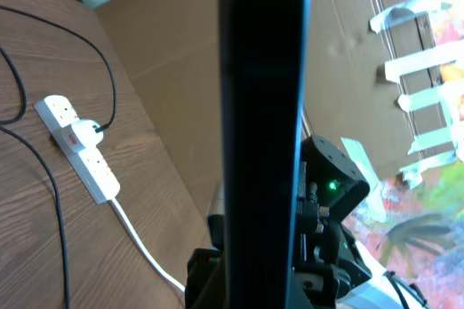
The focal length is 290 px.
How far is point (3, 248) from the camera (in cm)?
35.3
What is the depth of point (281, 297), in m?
0.064
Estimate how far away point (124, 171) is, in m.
0.655
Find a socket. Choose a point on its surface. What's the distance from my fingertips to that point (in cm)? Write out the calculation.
Where the fingertips would meet: pixel (257, 262), depth ≈ 9.5 cm
Socket: pixel (55, 109), depth ≈ 49.2 cm
Ahead = object depth - fingertip depth = 49.2 - 9.5 = 39.7 cm
Right of the fingertips ≈ -35.1 cm
Down from the fingertips ≈ -12.1 cm
Total distance = sqrt(ahead^2 + right^2 + down^2) = sqrt(39.7^2 + (-35.1)^2 + (-12.1)^2) = 54.4 cm
